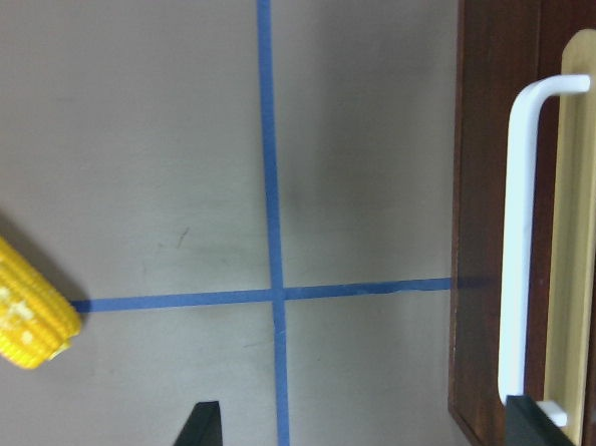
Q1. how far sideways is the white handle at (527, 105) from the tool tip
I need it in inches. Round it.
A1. Right: 3 in.

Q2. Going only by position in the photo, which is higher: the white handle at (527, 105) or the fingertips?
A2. The white handle at (527, 105).

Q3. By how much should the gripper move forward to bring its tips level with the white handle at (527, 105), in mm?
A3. 60 mm.

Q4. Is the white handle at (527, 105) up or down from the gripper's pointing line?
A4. Up.

